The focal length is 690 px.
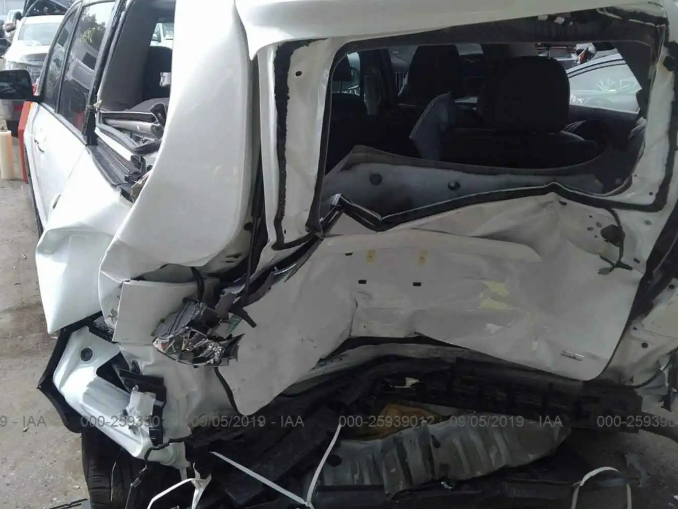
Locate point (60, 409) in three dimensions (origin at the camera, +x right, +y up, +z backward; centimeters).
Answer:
(-88, -49, -219)

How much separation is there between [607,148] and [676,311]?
71 cm

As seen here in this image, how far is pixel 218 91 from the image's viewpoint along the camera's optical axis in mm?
1700

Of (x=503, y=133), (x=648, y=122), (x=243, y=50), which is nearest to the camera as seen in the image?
(x=243, y=50)

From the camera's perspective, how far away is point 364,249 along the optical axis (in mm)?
2142

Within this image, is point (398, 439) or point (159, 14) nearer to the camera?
point (398, 439)

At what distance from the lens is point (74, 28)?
161 inches

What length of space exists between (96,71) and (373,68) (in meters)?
1.88

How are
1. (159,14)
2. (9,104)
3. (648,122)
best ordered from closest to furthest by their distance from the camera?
(648,122), (159,14), (9,104)

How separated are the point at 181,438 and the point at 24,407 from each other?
174 centimetres

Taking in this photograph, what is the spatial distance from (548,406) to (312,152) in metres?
1.34

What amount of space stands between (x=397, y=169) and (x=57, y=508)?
73.6 inches

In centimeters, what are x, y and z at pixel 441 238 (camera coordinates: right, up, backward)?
(32, 5, -219)

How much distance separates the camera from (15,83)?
4.03 meters

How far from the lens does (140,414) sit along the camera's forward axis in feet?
6.59

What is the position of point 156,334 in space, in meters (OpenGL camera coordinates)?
(-0.50, -0.22, -1.87)

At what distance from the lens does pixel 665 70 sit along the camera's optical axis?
2.06 metres

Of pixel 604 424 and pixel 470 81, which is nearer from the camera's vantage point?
pixel 604 424

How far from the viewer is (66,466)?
3.00 meters

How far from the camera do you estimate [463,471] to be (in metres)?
2.41

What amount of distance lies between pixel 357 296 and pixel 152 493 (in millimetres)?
896

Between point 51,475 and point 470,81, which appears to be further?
point 470,81

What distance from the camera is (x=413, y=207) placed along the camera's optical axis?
222 cm
